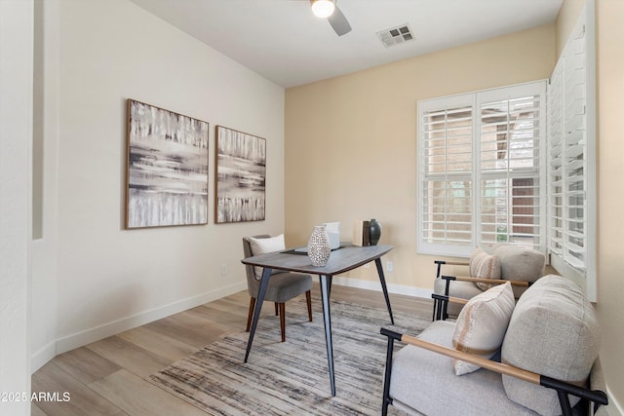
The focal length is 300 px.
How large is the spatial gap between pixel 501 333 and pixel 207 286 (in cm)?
312

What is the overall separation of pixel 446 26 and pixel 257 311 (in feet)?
11.0

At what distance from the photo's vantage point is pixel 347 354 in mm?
2312

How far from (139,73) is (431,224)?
3.56m

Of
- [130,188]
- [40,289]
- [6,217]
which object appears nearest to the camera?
[6,217]

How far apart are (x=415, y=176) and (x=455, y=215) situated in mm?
667

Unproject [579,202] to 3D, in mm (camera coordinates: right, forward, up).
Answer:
(2083, 2309, 46)

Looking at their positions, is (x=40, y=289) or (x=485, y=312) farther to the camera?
(x=40, y=289)

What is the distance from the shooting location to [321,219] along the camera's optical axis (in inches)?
176

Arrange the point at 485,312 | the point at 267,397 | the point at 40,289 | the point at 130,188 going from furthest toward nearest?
the point at 130,188 → the point at 40,289 → the point at 267,397 → the point at 485,312

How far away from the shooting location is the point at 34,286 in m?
2.06

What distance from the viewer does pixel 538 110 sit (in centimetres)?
308

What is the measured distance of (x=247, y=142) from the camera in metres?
4.07

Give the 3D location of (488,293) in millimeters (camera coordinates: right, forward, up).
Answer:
(854, 1431, -414)

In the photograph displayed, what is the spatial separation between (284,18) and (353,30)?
0.76 metres

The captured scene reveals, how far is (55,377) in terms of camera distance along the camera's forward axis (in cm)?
198

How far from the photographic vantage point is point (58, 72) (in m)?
2.27

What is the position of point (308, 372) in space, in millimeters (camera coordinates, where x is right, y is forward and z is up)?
(-24, 2062, -1146)

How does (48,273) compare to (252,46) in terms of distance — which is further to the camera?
(252,46)

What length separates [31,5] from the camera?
31.6 inches

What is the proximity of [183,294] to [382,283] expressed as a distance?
2.16 m

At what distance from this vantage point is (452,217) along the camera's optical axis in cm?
353

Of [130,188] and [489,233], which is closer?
[130,188]
